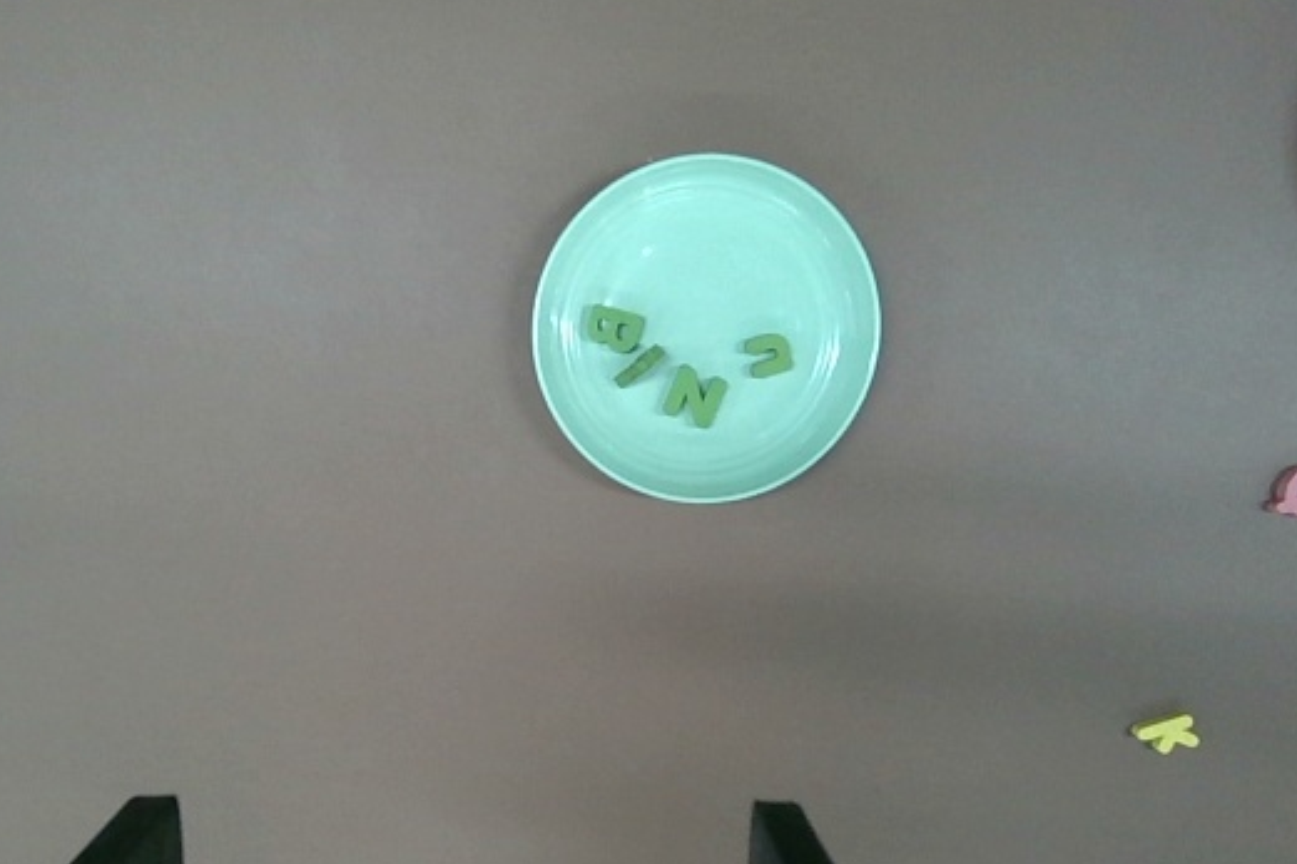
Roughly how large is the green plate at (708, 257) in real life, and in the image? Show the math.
True size ≈ 20.0 cm
Opposite edges: (533, 328), (880, 328)
Size in the image = 880 − 533 = 347 px
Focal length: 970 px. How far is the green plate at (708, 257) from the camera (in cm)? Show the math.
Distance = focal length × true size / size in the image = 970 × 20.0 / 347 = 55.9 cm
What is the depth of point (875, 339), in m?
0.554
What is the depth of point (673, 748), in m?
0.624
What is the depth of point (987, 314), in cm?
57.2
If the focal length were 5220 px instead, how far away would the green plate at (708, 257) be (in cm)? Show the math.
Distance = focal length × true size / size in the image = 5220 × 20.0 / 347 = 300.9 cm
